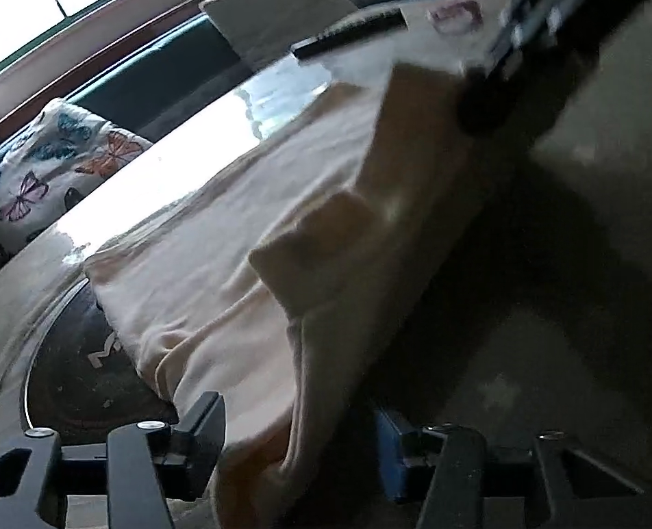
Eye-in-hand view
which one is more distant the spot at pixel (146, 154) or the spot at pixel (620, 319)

the spot at pixel (146, 154)

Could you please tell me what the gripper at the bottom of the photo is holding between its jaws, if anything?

Nothing that can be seen.

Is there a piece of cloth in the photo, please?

Yes, there is a piece of cloth in the photo.

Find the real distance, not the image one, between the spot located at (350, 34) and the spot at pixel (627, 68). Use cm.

42.5 cm

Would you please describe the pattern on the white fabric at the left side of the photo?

It has a pattern of colourful butterflies.

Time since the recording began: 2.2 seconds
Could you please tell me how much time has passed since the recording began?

2.2 seconds

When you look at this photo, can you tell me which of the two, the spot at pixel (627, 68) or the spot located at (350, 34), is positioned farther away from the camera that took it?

the spot located at (350, 34)

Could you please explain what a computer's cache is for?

A cache keeps frequently used data close at hand so that it can be accessed more quickly.

